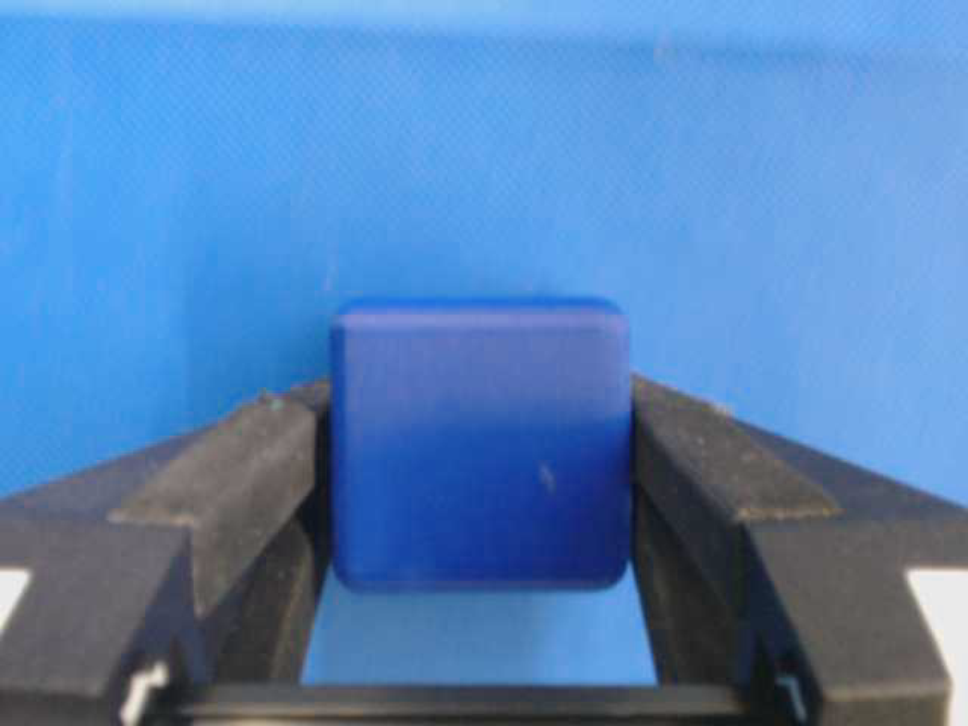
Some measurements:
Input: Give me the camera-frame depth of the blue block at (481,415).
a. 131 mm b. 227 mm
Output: a
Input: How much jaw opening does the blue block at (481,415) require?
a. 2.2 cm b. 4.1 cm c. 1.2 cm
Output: b
